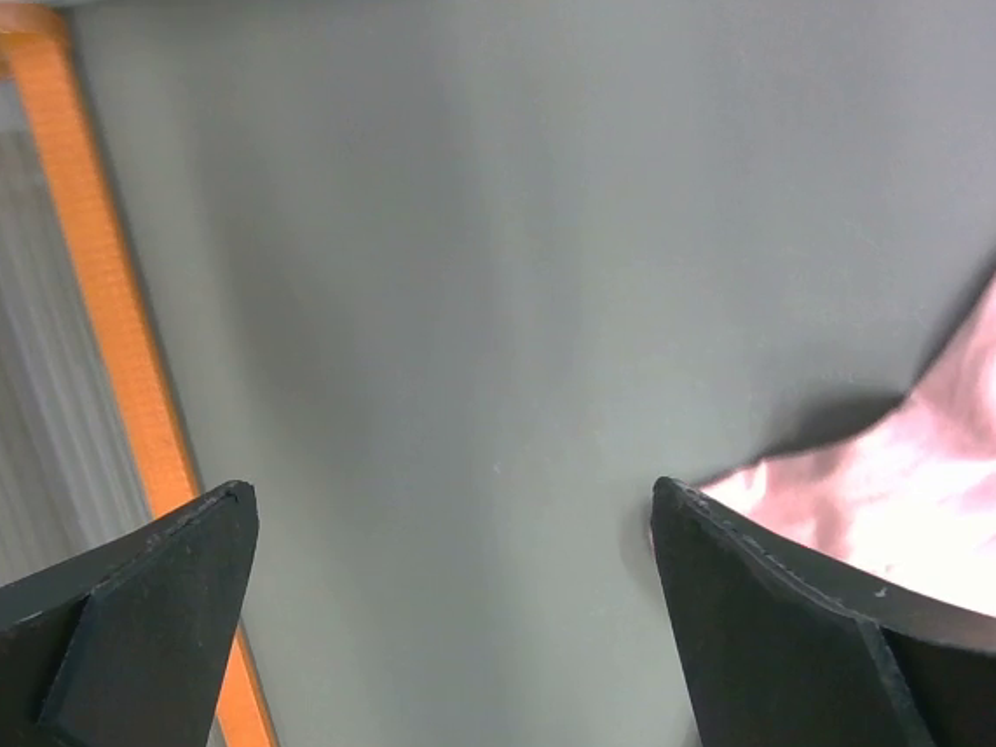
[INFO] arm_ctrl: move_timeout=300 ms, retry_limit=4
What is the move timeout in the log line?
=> 300 ms
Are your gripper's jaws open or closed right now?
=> My jaws are open, with a wide gap between them.
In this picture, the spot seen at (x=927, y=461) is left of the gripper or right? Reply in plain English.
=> For alignment with the spot seen at (x=927, y=461), the direction of travel is right.
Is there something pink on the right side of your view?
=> Yes, there is
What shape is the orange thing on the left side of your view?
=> A long, narrow strip
